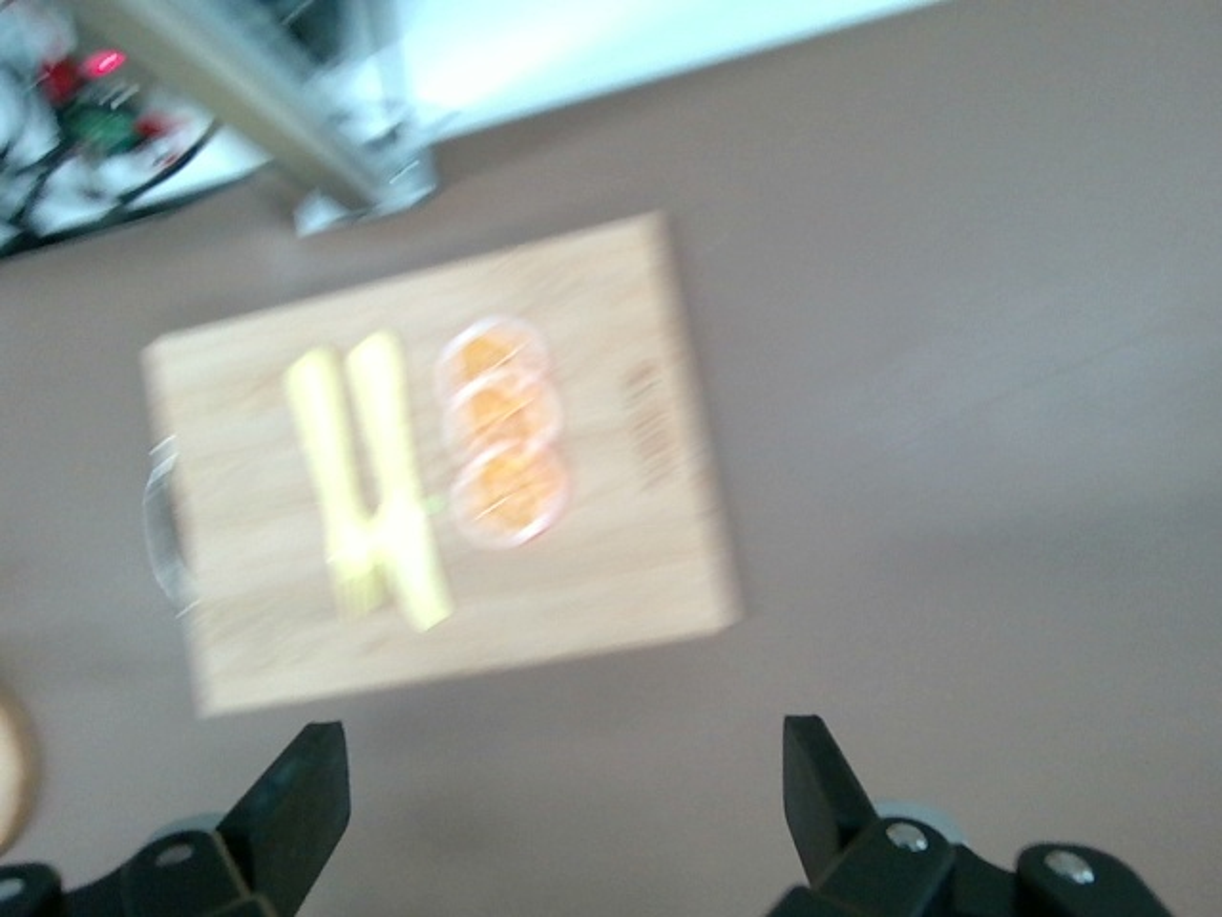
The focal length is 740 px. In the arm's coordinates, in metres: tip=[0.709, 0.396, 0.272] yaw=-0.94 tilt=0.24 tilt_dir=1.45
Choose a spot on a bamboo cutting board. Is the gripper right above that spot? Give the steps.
Bamboo cutting board: pixel (631, 572)
Spot straight below the gripper: (673, 584)
Error right in the picture ≈ -0.024 m
Error up in the picture ≈ 0.008 m
Picture right, in the arm's axes = (cos(yaw), sin(yaw)) = (cos(-0.94), sin(-0.94)) = (0.590, -0.808)
Picture up, in the arm's axes = (-sin(yaw), cos(yaw)) = (0.808, 0.590)
Move = error right · picture right + error up · picture up = -0.024 · (0.590, -0.808) + 0.008 · (0.808, 0.590) = (-0.008, 0.024) m
Goal = tip + move = (0.709, 0.396) + (-0.008, 0.024) = (0.701, 0.420) m
Distance to move = √((-0.008)² + 0.024²) = 0.025 m
Lined up (within 0.02 m)? 0.025 ≥ 0.02, so no
